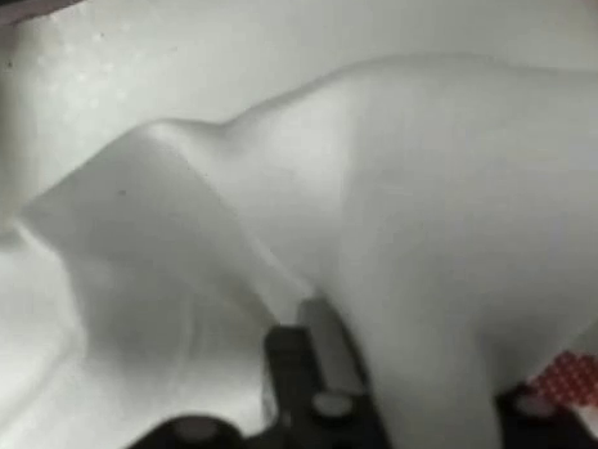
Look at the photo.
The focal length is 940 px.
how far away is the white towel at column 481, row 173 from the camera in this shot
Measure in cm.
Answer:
15.8cm
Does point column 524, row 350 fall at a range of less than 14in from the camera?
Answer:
yes
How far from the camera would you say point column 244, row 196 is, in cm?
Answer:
16.7cm
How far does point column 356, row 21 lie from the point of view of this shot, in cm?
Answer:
34.8cm
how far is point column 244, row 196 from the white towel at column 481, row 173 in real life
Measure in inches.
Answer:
1.6in
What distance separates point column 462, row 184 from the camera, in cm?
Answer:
15.7cm
